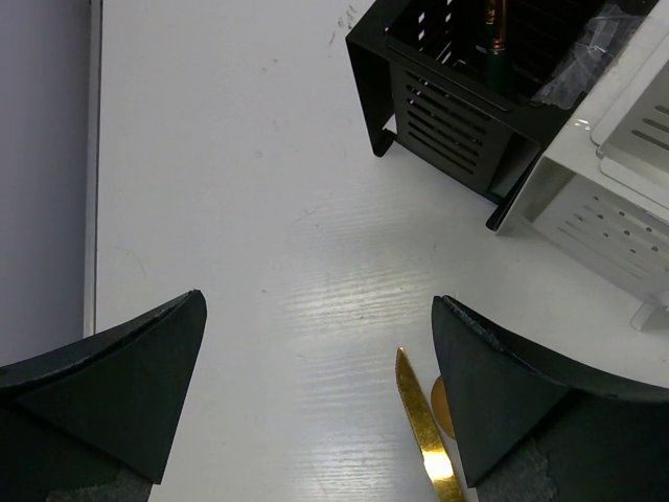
do i go right to grab the gold knife seen at x=422, y=428? True or false?
Answer:
true
